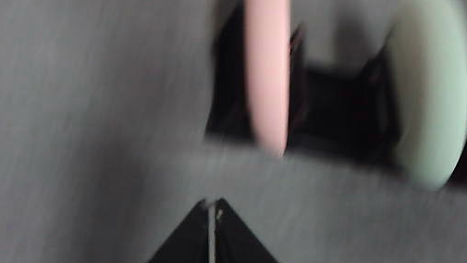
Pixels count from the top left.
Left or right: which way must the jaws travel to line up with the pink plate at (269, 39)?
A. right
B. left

A

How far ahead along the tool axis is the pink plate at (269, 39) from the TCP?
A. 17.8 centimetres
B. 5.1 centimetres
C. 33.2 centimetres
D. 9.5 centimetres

A

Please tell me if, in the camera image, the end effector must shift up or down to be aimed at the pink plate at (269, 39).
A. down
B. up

B

